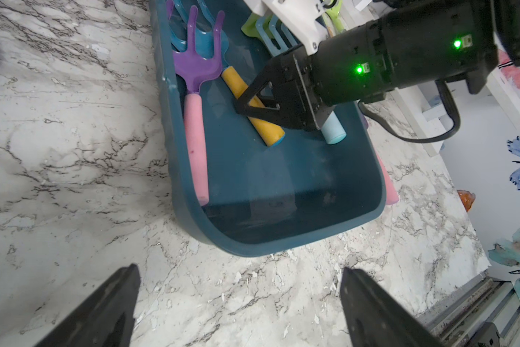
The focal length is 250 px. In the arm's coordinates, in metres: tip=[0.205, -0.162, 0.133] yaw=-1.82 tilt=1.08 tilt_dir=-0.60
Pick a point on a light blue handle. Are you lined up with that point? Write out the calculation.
Light blue handle: pixel (332, 131)
Spot straight below the gripper: (152, 281)
Gap right in the picture ~ 0.186 m
Gap up in the picture ~ 0.155 m
Picture right, in the arm's axes = (cos(yaw), sin(yaw)) = (cos(-1.82), sin(-1.82)) = (-0.247, -0.969)
Picture up, in the arm's axes = (-sin(yaw), cos(yaw)) = (0.969, -0.247)
Move = gap right * picture right + gap up * picture up = 0.186 * (-0.247, -0.969) + 0.155 * (0.969, -0.247) = (0.104, -0.219) m
Target = tip + move = (0.205, -0.162) + (0.104, -0.219) = (0.309, -0.381) m
Length of the move = sqrt(0.104**2 + (-0.219)**2) = 0.242 m
Lined up (within 0.02 m)? 0.242 >= 0.02, so no
